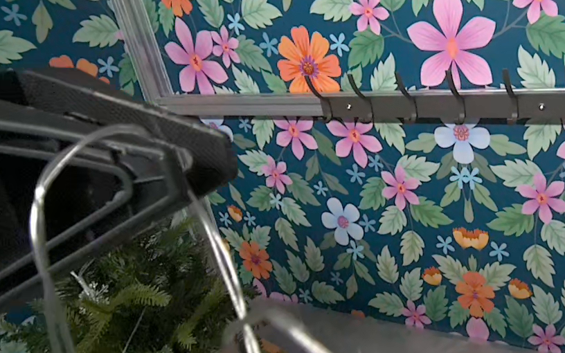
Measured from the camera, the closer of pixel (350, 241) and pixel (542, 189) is pixel (542, 189).
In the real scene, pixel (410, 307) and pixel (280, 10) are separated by 52.5 centimeters, point to point.
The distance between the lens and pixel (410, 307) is 83.2 centimeters.
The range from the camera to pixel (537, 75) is 53.5 centimeters.
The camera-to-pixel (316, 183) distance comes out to 86.8 centimeters.
